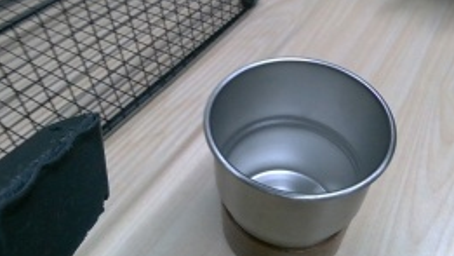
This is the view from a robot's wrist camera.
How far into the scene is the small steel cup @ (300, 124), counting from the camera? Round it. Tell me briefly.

21 cm.

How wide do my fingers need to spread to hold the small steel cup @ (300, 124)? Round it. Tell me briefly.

roughly 7 cm

